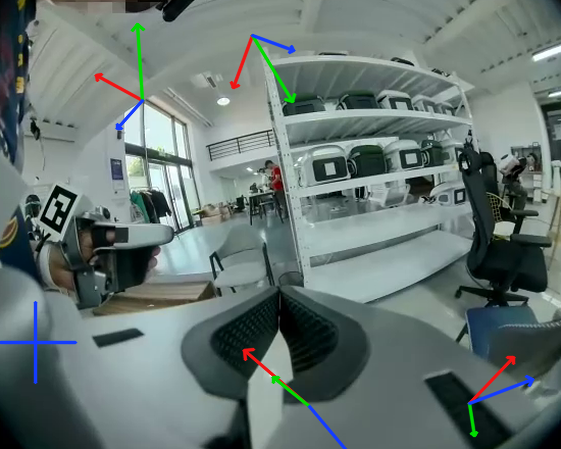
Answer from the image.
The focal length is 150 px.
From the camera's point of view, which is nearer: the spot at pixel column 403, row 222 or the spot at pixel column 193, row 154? spot at pixel column 403, row 222
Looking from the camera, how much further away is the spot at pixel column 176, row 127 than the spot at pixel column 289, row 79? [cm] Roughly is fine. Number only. 410
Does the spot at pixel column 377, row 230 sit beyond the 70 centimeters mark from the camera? yes
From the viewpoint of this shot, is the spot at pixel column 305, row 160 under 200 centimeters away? yes
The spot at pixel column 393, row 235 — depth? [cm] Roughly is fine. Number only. 92
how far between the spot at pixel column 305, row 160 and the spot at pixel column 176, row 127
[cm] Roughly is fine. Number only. 697
